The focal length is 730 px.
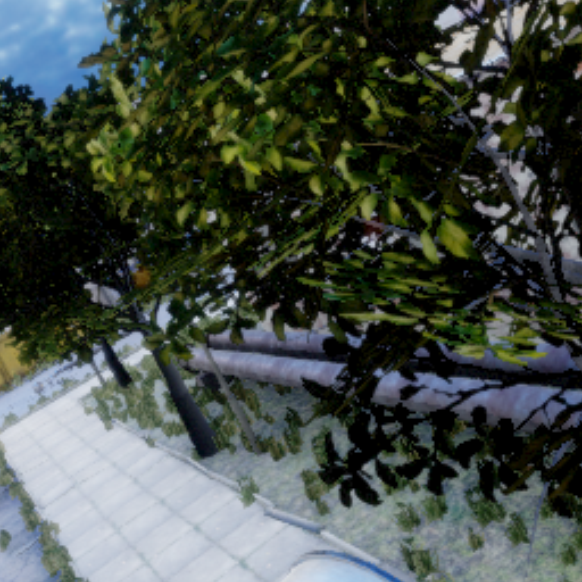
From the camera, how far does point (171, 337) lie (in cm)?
412

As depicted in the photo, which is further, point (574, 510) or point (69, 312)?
point (69, 312)

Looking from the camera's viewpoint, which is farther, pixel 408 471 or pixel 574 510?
pixel 574 510

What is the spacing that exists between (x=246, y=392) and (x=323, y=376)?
4132mm

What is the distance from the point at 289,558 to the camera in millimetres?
10706

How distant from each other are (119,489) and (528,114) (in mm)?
15145

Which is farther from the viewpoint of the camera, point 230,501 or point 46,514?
point 46,514

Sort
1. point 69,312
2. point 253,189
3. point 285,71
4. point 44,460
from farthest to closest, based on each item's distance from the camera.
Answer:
point 44,460 → point 69,312 → point 253,189 → point 285,71

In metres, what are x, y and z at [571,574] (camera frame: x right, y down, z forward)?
(2.91, 2.96, 8.04)

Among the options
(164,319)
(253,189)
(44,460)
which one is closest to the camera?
(253,189)

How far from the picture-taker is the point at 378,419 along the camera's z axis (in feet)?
14.7

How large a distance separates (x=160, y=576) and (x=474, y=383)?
5961mm

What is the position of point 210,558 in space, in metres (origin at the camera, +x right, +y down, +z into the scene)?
(-1.33, 4.22, 11.72)

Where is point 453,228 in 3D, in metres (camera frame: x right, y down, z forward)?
(0.68, -0.27, 3.16)

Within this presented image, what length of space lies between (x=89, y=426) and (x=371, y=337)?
64.6 feet

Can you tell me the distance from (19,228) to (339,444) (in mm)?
6859

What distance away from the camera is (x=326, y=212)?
320 centimetres

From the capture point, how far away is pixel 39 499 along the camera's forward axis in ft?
60.1

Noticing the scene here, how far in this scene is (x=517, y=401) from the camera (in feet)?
30.5

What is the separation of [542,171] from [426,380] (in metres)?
7.31

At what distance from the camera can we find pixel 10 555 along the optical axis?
1565 centimetres

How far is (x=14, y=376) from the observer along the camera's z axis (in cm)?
3761

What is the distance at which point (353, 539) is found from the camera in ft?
34.2
